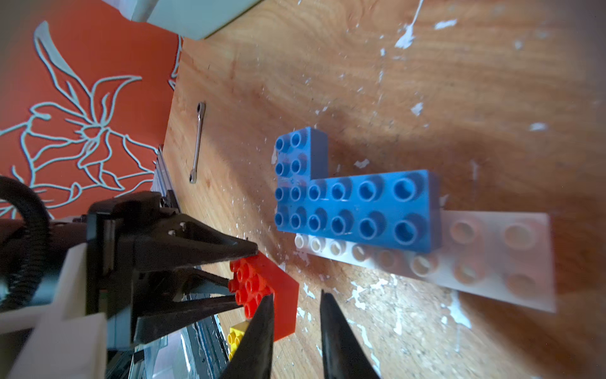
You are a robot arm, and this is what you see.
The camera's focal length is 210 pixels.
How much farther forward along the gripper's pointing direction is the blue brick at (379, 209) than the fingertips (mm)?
20 millimeters.

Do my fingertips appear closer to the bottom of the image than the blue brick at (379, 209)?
Yes.

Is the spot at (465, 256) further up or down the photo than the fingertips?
Up.

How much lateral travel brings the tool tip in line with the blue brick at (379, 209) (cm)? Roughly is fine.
Right: 4 centimeters.

